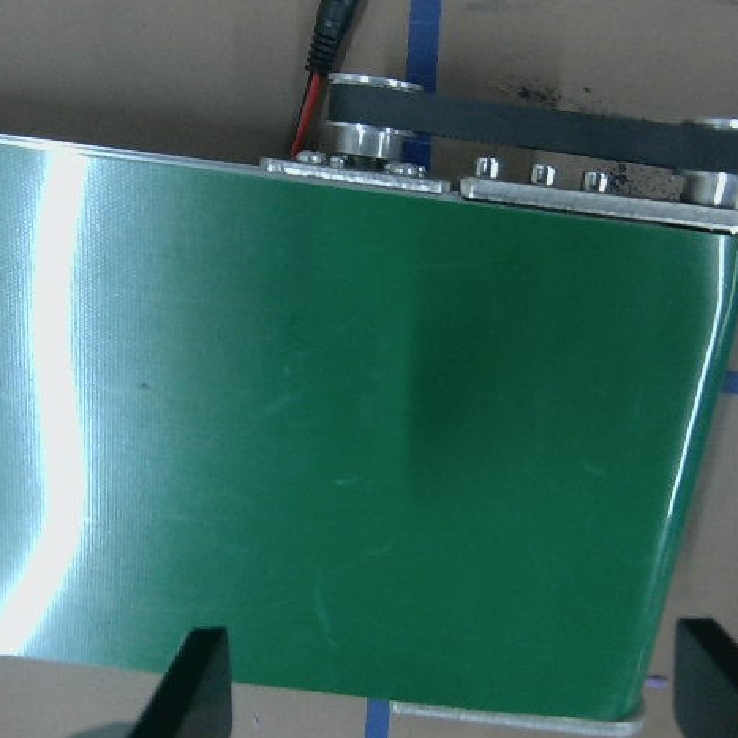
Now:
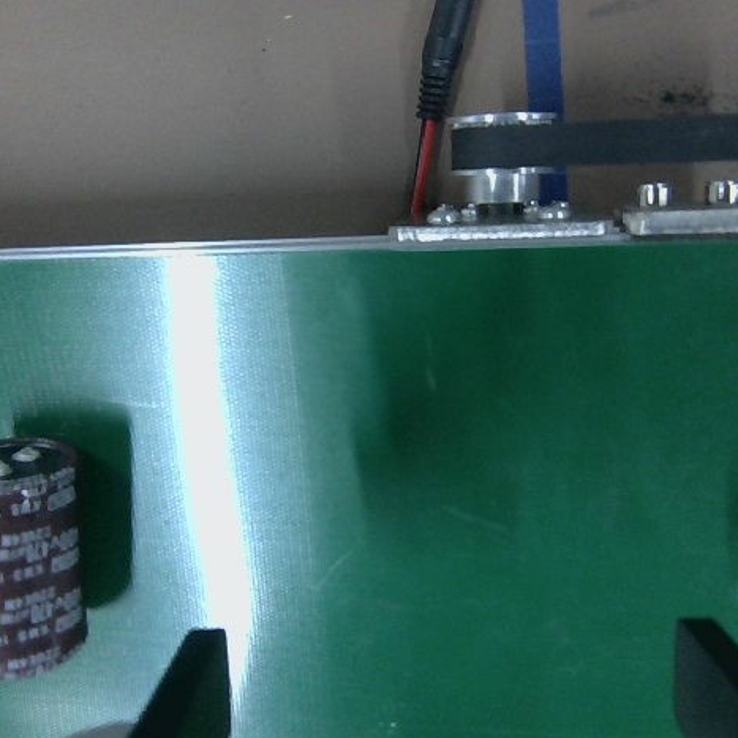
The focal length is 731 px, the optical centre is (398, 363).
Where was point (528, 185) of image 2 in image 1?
[391, 145]
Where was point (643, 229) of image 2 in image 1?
[472, 193]
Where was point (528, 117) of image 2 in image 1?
[398, 85]
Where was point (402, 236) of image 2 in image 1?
[271, 167]
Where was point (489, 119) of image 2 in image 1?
[364, 79]
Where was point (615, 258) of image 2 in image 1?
[448, 212]
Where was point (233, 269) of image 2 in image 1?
[110, 172]
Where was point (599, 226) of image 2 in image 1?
[438, 185]
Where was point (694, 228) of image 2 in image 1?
[511, 198]
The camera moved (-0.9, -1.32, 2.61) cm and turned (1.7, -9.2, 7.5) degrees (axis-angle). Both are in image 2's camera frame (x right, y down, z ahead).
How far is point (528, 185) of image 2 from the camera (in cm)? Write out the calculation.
Same point in image 1: (391, 145)
Lens distortion: small
Without the rotation = (391, 145) rotated by (-1.7, 9.2, -7.5) degrees = (481, 162)
Shift in x = 481 - 528 = -47 px
Pixels from centre = 481 - 398 = 83 px
Depth = (focal length · move right - pixels from centre · move ahead) / shift = (731 · (-0.9) - 83 · 2.61) / (-47) = (-657.9 - 216.63) / (-47) = -874.53 / (-47) = 18.6 cm
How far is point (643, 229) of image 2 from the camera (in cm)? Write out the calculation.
Same point in image 1: (472, 193)
Lens distortion: small
Without the rotation = (472, 193) rotated by (-1.7, 9.2, -7.5) degrees = (570, 195)
Shift in x = 570 - 643 = -73 px
Pixels from centre = 570 - 398 = 172 px
Depth = (focal length · move right - pixels from centre · move ahead) / shift = (731 · (-0.9) - 172 · 2.61) / (-73) = (-657.9 - 448.92) / (-73) = -1106.82 / (-73) = 15.2 cm
